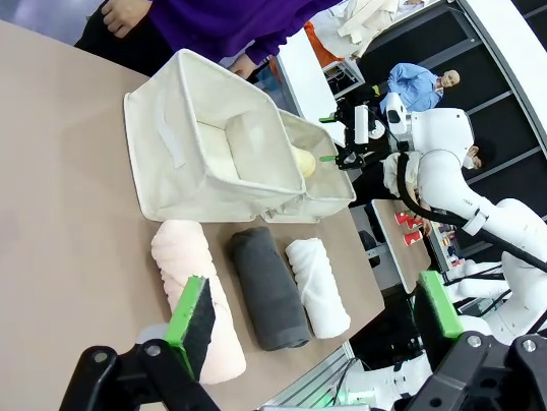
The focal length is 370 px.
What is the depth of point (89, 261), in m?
0.372
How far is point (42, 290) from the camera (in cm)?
30.0
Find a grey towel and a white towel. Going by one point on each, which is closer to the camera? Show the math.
Grey towel: at (270, 292), depth ≈ 56.4 cm
White towel: at (306, 253), depth ≈ 73.5 cm
Compare the depths: 56.4 < 73.5
Closer: grey towel
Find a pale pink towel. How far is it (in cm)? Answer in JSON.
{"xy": [180, 245], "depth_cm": 43.9}
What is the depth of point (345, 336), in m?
0.849
